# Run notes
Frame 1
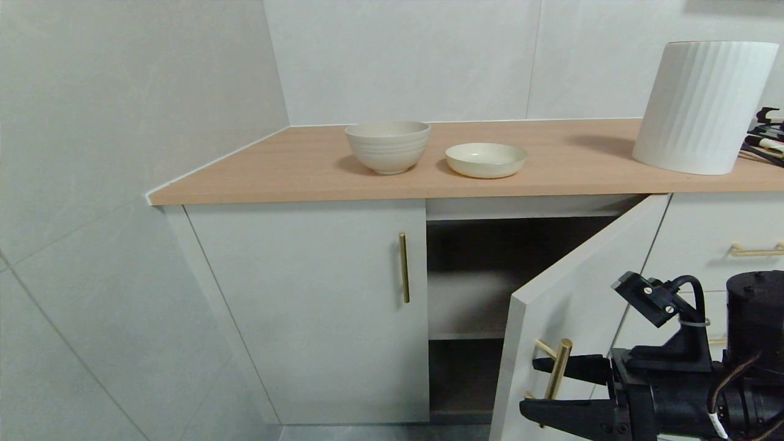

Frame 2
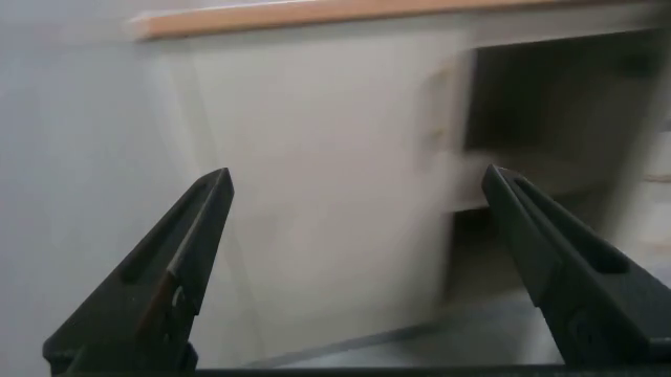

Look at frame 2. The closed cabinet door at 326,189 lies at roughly 0.519 meters from the camera.
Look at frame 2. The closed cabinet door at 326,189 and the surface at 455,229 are 0.289 meters apart.
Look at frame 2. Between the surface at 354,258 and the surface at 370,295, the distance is 0.128 meters.
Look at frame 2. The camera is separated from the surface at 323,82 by 0.437 meters.
